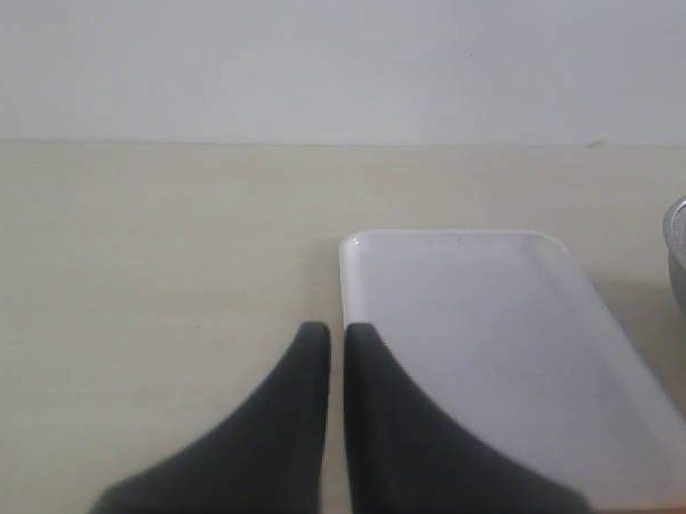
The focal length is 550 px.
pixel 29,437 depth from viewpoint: 31.7 cm
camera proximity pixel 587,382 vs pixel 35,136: Pixel 587,382
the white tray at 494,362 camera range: 37.4 cm
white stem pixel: Not in this picture
